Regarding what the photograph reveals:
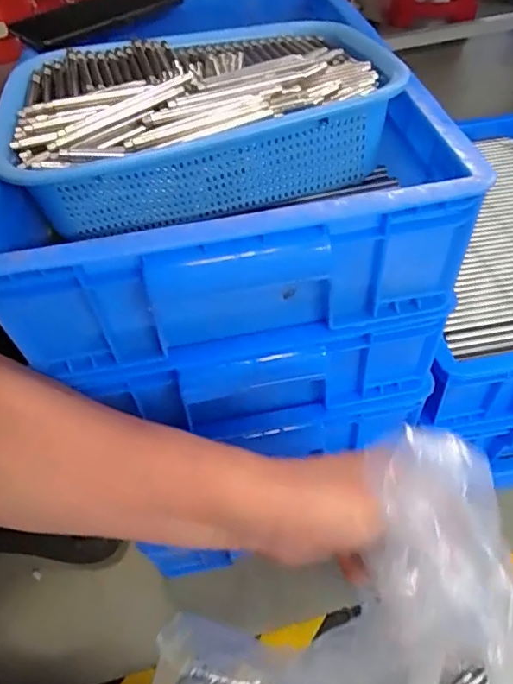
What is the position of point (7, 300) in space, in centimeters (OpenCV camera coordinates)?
(-14.1, -2.4, 29.7)

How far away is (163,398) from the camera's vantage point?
38.7cm

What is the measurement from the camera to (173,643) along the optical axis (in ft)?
1.576

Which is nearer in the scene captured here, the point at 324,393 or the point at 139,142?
the point at 139,142

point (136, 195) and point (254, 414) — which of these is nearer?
point (136, 195)

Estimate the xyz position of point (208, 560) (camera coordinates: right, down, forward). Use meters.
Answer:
(-0.057, 0.257, 0.640)

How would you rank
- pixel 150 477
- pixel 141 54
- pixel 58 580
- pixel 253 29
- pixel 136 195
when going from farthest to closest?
pixel 58 580, pixel 253 29, pixel 141 54, pixel 136 195, pixel 150 477

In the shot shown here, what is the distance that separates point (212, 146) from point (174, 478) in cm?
19.8

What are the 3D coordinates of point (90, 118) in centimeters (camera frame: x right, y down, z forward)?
(-10.6, -14.2, 32.6)

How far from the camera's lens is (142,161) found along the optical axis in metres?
0.314

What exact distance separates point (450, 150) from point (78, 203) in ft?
0.776

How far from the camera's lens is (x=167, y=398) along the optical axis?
386 millimetres

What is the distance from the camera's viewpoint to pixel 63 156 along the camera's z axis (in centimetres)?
30.9

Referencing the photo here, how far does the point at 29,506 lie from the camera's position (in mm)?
304

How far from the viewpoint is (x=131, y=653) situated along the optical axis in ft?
2.086

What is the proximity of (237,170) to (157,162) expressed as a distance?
0.052 metres

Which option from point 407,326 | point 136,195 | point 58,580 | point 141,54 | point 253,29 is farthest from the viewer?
point 58,580

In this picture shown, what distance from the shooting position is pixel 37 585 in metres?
0.670

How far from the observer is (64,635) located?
0.644m

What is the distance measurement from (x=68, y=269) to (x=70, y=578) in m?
0.534

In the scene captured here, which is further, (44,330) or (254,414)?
(254,414)

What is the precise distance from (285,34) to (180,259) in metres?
0.277

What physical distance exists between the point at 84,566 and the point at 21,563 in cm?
7.8
